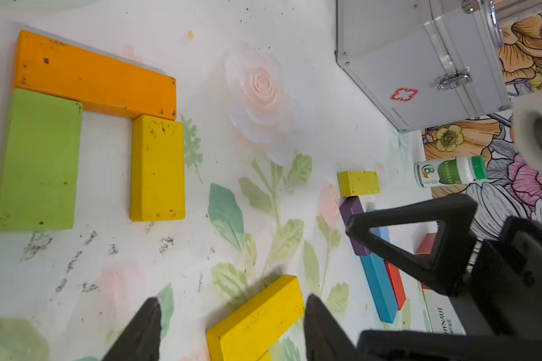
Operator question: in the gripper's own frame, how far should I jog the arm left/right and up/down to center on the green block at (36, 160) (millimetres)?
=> 92 millimetres left, 24 millimetres up
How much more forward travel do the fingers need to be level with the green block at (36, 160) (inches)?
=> 2.2 inches
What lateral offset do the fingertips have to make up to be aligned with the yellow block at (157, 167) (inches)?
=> 1.9 inches left
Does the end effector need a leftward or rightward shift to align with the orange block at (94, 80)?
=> left
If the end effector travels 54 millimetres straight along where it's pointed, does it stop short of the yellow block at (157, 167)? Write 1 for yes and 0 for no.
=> 1
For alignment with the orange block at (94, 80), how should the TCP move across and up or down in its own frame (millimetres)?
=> 77 millimetres left, 49 millimetres up
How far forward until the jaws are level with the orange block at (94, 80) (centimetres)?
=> 9.6 centimetres
